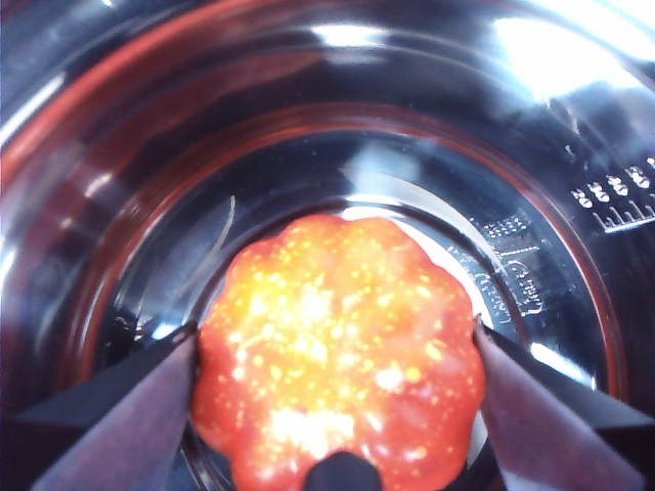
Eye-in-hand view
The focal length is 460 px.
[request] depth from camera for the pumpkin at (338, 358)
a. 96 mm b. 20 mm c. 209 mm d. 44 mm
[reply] a
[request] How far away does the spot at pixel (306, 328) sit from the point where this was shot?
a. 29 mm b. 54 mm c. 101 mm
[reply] c
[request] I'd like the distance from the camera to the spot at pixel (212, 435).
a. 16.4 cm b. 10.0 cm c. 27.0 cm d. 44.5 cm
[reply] b
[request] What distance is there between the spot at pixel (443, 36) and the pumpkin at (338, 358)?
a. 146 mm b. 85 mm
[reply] b
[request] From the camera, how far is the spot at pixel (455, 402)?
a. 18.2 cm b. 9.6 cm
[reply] b
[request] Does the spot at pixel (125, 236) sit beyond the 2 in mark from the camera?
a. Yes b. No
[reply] a
